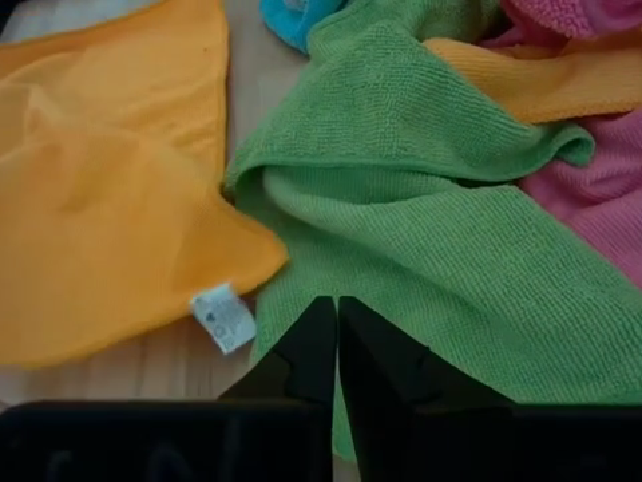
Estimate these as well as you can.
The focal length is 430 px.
Is the spot at pixel (456, 324) or is the spot at pixel (415, 43) the farther one from the camera?
=> The spot at pixel (415, 43)
Need depth of the spot at pixel (545, 113) from the camera. (in cm)
=> 20.5 cm
I need to know if the spot at pixel (603, 206) is closer than 30 cm to the camera.
=> Yep
please estimate depth for the spot at pixel (448, 115)
(in cm)
=> 19.6 cm
